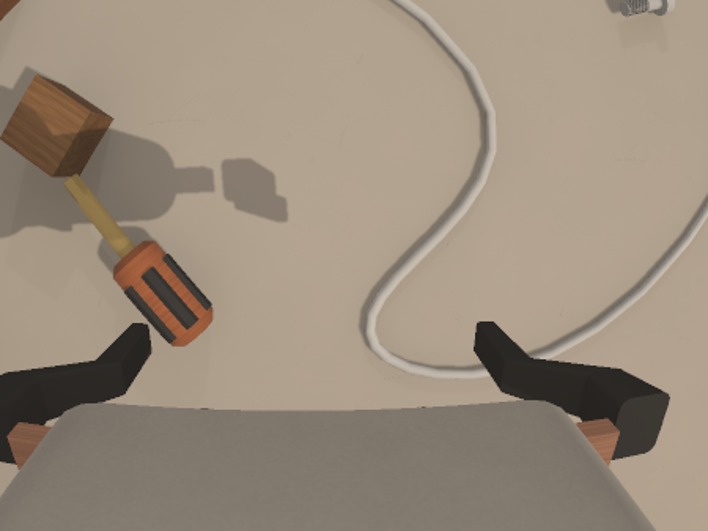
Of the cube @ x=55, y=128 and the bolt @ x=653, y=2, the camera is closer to the cube.
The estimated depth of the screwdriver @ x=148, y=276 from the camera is 7.0 inches.
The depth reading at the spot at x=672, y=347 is 9.9 inches.
